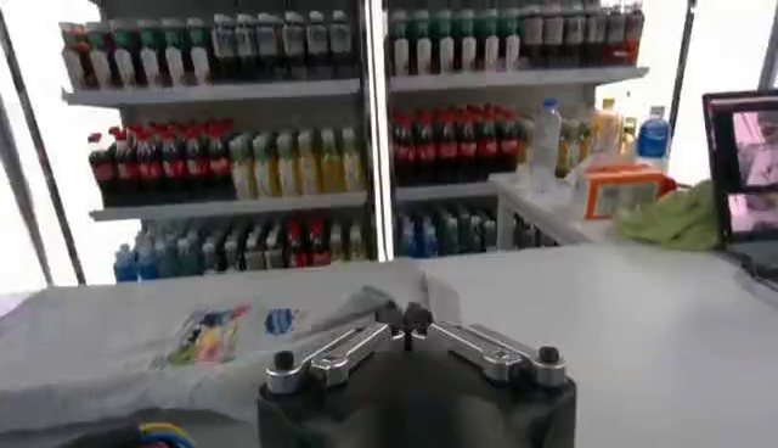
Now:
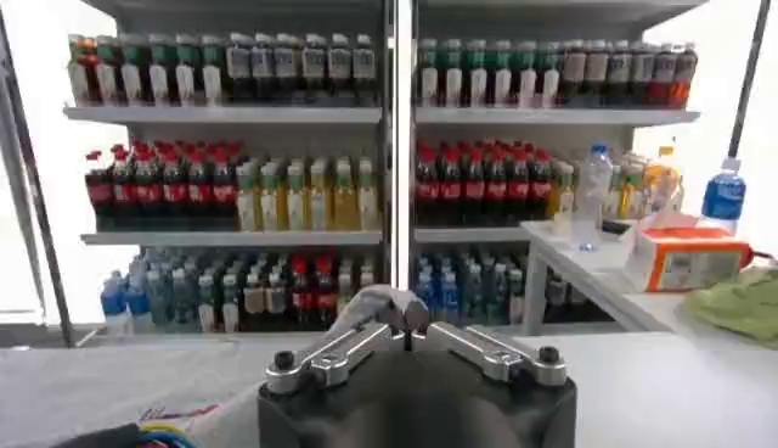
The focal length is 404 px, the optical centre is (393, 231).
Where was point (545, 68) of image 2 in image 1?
[506, 34]
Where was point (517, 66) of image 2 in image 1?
[481, 33]
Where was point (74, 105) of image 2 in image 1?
[72, 90]
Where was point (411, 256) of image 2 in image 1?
[394, 214]
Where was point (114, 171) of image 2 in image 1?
[116, 150]
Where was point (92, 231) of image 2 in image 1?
[100, 208]
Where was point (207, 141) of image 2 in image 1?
[199, 119]
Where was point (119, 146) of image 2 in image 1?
[116, 128]
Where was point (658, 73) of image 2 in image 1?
[610, 33]
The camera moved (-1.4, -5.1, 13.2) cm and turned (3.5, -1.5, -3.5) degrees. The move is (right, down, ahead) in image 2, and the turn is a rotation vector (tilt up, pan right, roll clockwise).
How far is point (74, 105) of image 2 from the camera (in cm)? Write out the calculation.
Match in image 1: (72, 90)
Lens distortion: small
Corrected for the turn = (72, 90) rotated by (-3.5, 1.5, 3.5) degrees = (103, 101)
Shift in x = 103 - 74 = 29 px
Pixels from centre = 103 - 393 = -290 px
Depth = (focal length * move right - pixels from centre * move ahead) / shift = (404 * (-1.4) - (-290) * 13.2) / 29 = (-565.6 - (-3828)) / 29 = 3262.4 / 29 = 112.5 cm
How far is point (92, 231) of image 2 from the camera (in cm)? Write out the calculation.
Match in image 1: (100, 208)
Lens distortion: small
Corrected for the turn = (100, 208) rotated by (-3.5, 1.5, 3.5) degrees = (118, 216)
Shift in x = 118 - 92 = 26 px
Pixels from centre = 118 - 393 = -275 px
Depth = (focal length * move right - pixels from centre * move ahead) / shift = (404 * (-1.4) - (-275) * 13.2) / 26 = (-565.6 - (-3630)) / 26 = 3064.4 / 26 = 117.9 cm
